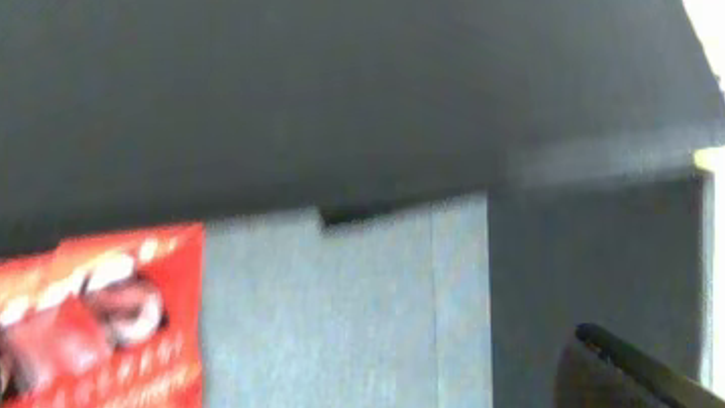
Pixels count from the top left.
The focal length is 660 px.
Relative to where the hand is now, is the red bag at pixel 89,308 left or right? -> left
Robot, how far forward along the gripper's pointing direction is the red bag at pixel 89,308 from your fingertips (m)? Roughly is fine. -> roughly 0.04 m
